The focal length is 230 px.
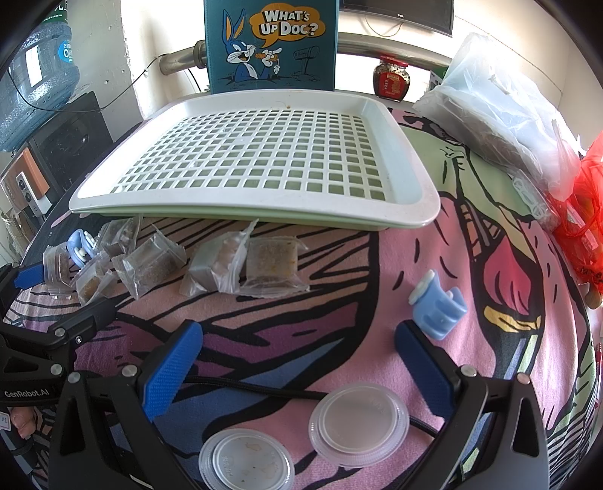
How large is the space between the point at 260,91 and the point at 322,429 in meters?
0.361

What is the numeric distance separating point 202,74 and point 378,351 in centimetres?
84.3

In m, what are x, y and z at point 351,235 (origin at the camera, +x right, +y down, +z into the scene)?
(0.035, -0.013, 0.150)

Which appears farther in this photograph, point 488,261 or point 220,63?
point 220,63

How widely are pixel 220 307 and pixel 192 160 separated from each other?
5.95 inches

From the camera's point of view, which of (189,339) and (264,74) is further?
(264,74)

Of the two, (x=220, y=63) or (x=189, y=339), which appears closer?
(x=189, y=339)

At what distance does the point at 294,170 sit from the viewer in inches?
6.88

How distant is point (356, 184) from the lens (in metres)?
0.164

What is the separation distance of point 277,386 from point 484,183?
29.1cm

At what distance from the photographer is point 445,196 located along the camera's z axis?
0.178 meters

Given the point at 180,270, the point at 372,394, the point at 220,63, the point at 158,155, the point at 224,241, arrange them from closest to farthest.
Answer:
the point at 372,394 → the point at 224,241 → the point at 180,270 → the point at 158,155 → the point at 220,63

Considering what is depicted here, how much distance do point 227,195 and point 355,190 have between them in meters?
0.091

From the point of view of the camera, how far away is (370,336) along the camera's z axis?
4.30 inches

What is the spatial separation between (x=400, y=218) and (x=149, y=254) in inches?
5.65

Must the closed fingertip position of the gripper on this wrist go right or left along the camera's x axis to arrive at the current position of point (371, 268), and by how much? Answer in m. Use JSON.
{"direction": "right", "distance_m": 0.042}

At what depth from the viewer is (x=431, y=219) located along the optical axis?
0.371 feet

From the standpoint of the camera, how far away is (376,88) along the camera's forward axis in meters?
0.381

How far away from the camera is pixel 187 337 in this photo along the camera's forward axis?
0.296 feet

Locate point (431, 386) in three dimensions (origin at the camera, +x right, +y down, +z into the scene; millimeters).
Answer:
(50, 50, 67)

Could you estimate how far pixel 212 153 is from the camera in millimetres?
198

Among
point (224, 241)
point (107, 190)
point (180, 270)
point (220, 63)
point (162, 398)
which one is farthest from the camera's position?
point (220, 63)

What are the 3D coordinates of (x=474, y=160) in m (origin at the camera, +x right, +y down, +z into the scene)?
(0.242, -0.130, 0.231)

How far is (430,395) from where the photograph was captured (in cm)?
6.5

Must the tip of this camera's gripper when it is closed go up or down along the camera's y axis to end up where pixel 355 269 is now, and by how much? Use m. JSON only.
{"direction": "up", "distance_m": 0.027}

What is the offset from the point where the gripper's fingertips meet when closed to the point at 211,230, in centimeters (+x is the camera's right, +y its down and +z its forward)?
(-6.2, -5.3, 2.4)

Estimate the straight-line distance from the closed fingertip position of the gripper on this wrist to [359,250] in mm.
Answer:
56
